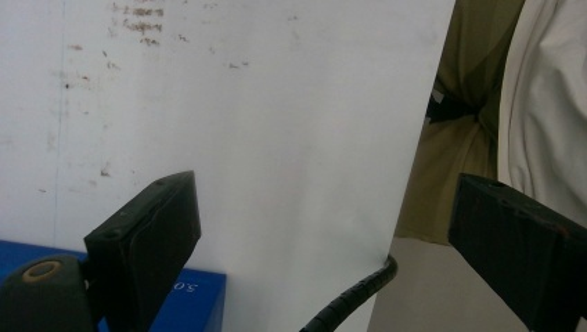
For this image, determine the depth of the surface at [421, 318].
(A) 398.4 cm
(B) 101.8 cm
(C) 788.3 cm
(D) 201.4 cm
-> (B) 101.8 cm
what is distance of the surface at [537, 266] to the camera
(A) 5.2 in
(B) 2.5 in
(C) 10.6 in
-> (B) 2.5 in
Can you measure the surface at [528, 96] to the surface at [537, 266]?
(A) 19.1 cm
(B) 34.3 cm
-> (B) 34.3 cm
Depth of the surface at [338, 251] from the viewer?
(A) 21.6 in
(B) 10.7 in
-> (B) 10.7 in
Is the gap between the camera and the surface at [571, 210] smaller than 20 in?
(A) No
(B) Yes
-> (B) Yes
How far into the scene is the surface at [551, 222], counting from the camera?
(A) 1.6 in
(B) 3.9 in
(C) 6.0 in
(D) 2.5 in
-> (D) 2.5 in
